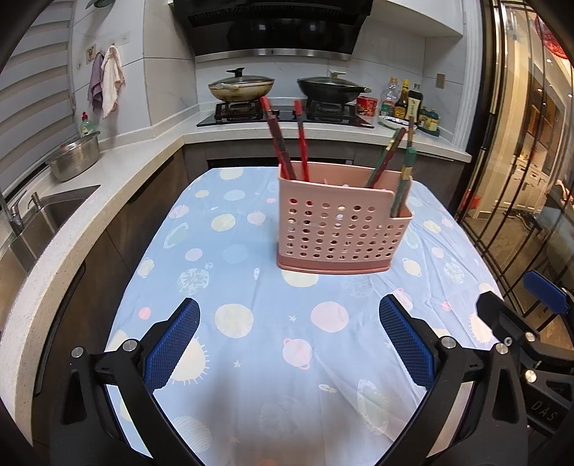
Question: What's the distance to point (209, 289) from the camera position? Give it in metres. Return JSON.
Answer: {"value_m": 0.291}

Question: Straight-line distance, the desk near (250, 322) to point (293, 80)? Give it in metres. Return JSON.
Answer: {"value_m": 1.300}

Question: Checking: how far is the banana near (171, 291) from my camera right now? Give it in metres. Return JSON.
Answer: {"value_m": null}

